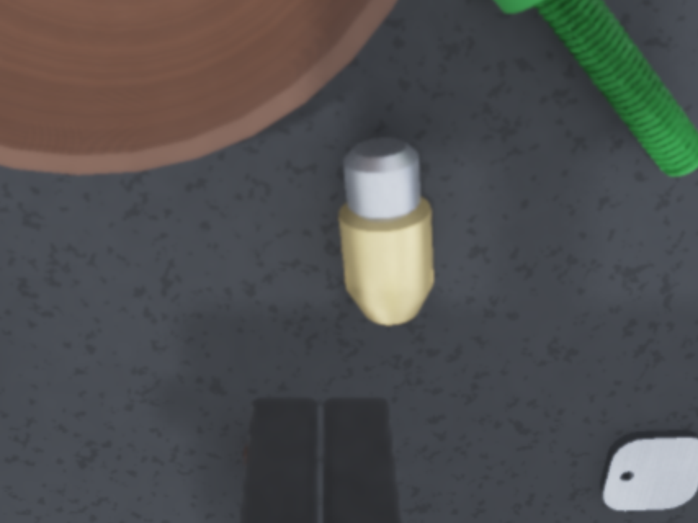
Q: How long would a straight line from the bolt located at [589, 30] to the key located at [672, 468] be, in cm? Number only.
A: 13.1
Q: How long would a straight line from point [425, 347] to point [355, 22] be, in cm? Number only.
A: 10.1
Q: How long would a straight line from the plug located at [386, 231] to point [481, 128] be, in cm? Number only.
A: 3.2
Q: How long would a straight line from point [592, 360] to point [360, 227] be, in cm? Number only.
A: 8.0
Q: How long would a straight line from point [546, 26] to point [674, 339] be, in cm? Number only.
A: 8.9
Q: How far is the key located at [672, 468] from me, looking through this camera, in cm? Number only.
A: 21.0
